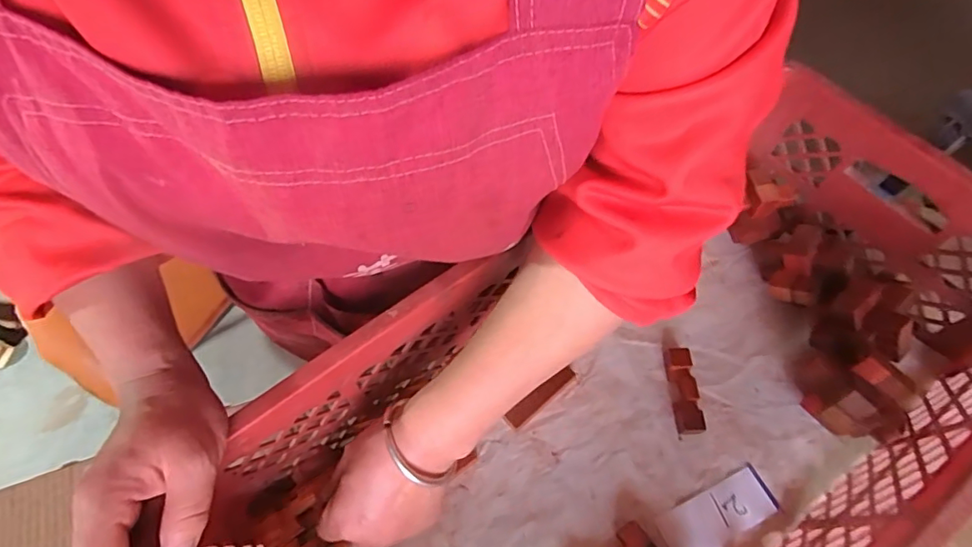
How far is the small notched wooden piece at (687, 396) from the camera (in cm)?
50.1
